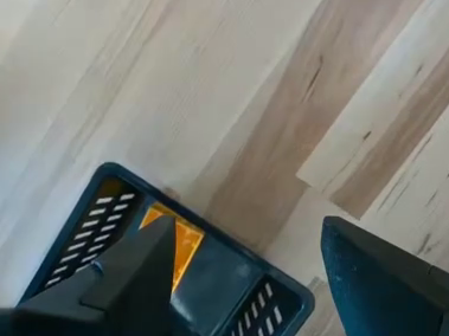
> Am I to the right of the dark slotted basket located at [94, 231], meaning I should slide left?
yes
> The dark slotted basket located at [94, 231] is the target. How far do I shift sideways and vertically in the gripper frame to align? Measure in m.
0.076 left, 0.043 down
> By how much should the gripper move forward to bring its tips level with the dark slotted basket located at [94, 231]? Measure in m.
0.080
